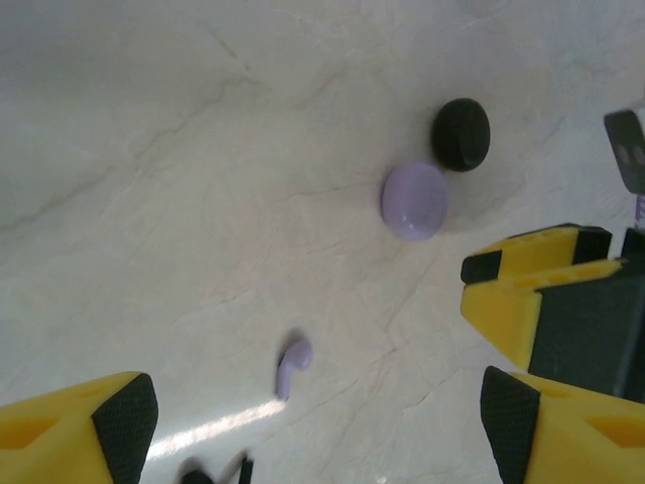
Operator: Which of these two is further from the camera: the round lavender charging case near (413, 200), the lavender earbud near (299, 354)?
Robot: The round lavender charging case.
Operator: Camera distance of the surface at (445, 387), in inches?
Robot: About 11.8 inches.
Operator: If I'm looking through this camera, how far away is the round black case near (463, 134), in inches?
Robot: About 10.2 inches.
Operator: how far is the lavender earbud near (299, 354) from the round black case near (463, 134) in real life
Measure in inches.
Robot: About 6.8 inches.
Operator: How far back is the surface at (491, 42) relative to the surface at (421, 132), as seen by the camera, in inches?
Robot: About 1.6 inches.
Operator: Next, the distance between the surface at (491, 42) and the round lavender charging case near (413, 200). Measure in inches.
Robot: About 6.3 inches.
